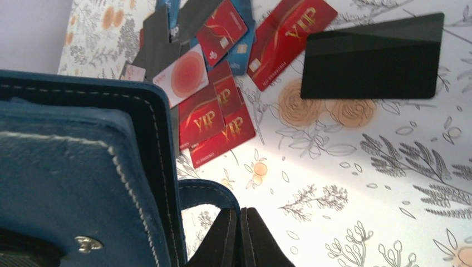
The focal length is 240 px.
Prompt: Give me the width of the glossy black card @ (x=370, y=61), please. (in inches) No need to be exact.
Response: 2 in.

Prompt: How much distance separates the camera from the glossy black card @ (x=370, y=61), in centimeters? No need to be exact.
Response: 16 cm.

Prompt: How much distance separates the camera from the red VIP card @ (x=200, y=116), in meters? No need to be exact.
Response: 0.26 m.

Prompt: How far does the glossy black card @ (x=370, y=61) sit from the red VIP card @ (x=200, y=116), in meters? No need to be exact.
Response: 0.16 m.

